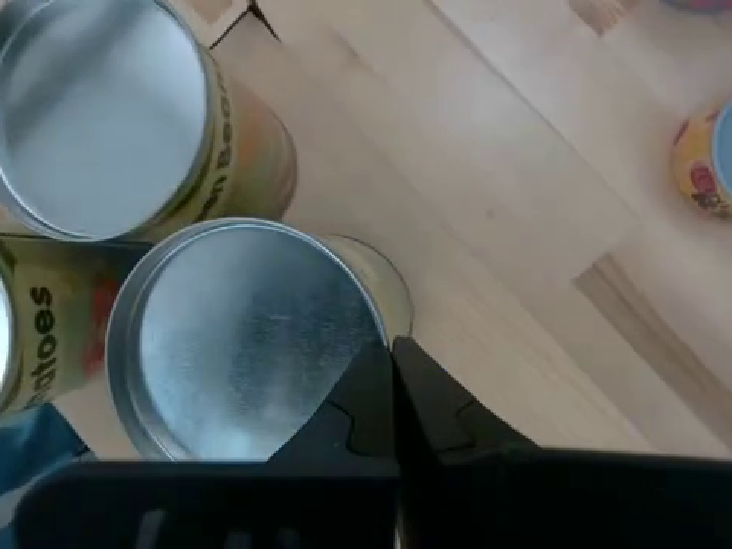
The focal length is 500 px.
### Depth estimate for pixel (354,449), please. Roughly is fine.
It's roughly 0.06 meters from the lens.

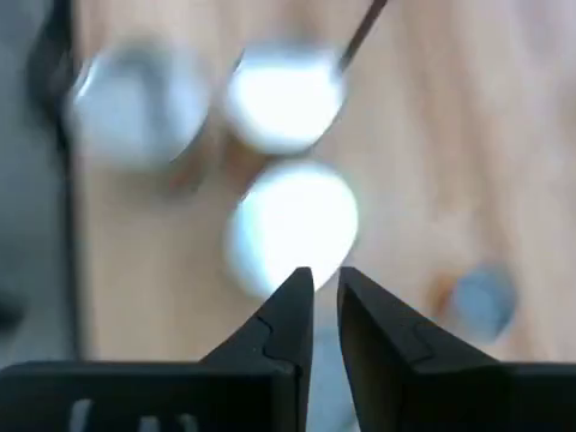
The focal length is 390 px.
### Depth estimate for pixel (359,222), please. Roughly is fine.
It's roughly 0.37 meters from the lens.

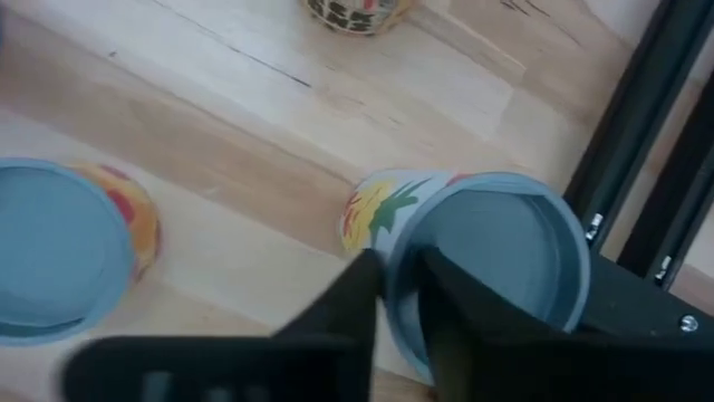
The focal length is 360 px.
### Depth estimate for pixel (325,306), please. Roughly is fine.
It's roughly 0.07 meters from the lens.

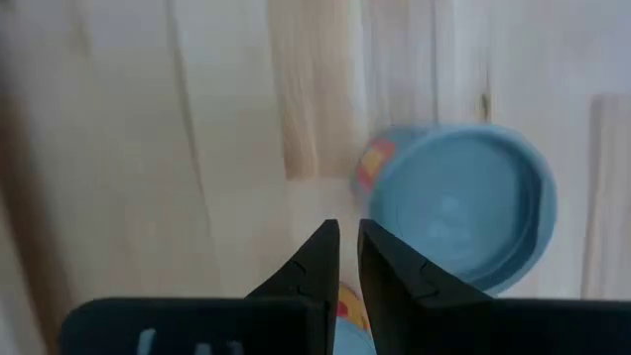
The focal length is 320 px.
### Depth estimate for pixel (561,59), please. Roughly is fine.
It's roughly 0.16 meters from the lens.

